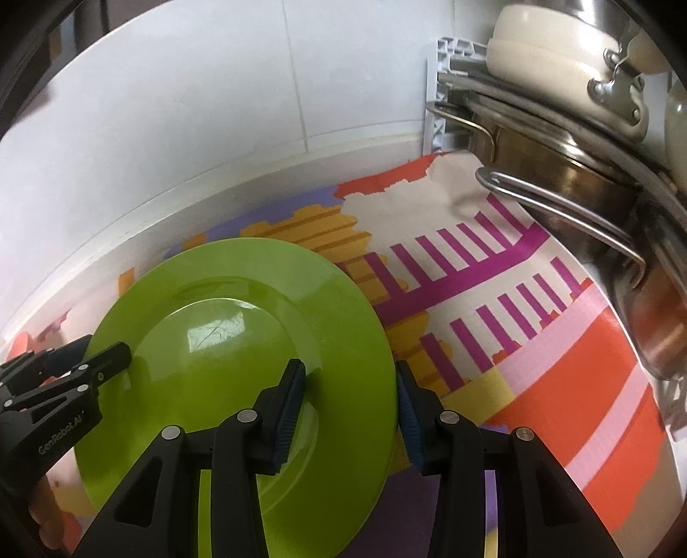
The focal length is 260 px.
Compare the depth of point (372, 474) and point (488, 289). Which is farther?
point (488, 289)

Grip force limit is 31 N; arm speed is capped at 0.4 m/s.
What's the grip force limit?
31 N

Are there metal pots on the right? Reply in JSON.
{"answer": "yes"}

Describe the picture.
Black gripper fingers are at a shiny green plate on a colourful patterned cloth, with metal pots and cream-coloured cookware stacked on the right by a pale tiled wall.

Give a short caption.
Gripper at a green plate

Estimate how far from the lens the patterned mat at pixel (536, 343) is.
approximately 14 centimeters

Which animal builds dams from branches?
The beaver

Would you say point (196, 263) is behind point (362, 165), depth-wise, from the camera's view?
no

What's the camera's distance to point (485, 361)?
approximately 14 centimeters

